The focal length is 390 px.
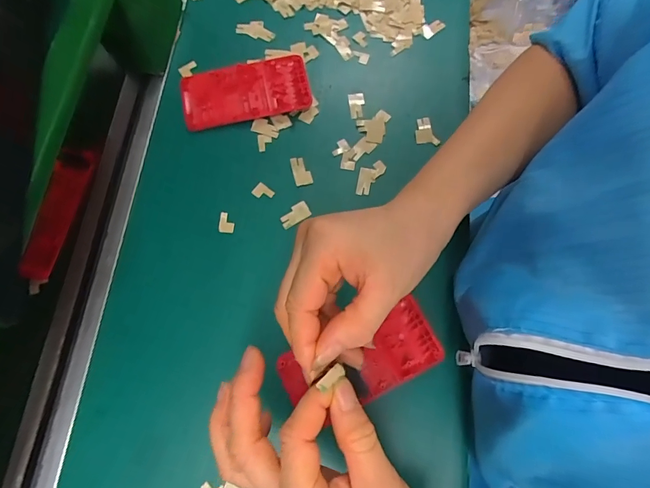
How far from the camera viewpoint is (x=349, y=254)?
192mm

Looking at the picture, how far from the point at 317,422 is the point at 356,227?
0.10m

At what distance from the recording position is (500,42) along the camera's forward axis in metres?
0.66

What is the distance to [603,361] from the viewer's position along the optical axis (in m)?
0.17

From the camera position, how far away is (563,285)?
21.3 cm

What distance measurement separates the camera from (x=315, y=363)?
195mm

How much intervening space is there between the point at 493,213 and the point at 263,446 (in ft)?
0.70

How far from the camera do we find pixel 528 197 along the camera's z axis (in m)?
0.25

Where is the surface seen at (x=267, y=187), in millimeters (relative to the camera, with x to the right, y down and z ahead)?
(-53, -52, 357)

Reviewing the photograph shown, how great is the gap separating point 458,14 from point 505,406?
0.41 metres

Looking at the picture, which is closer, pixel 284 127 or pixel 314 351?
pixel 314 351

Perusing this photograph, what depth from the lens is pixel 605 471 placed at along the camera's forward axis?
0.18 metres

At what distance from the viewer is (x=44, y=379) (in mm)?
306

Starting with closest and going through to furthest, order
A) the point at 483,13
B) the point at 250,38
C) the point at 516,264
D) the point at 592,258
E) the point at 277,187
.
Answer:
the point at 592,258, the point at 516,264, the point at 277,187, the point at 250,38, the point at 483,13

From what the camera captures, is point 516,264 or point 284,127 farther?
point 284,127

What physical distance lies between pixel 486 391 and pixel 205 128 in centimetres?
32.4

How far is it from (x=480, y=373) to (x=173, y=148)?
320mm

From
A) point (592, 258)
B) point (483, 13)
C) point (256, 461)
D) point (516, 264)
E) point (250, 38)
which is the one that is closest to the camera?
point (256, 461)

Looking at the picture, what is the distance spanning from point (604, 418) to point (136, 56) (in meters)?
0.43

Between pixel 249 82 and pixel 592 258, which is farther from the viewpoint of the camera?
pixel 249 82

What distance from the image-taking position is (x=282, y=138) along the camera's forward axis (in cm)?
37.4

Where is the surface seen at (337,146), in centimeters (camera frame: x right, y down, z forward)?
(1.1, -9.4, 37.1)

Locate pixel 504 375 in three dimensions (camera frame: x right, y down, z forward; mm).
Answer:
(103, 75, 222)
